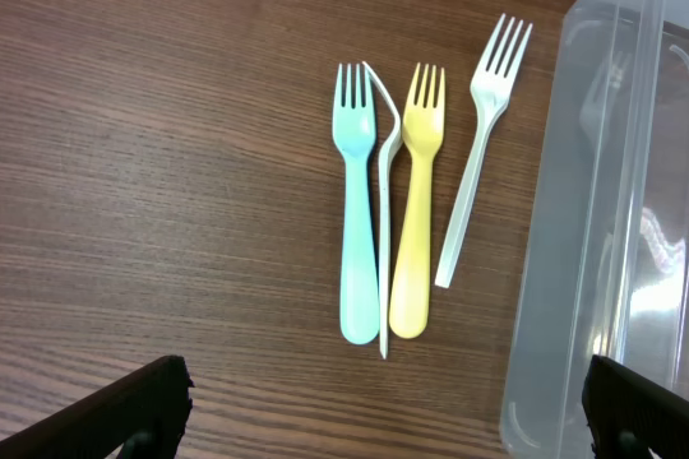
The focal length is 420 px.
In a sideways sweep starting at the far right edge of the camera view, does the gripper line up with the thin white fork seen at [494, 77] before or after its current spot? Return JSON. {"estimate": "before"}
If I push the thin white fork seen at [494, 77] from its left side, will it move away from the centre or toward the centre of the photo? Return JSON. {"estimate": "away from the centre"}
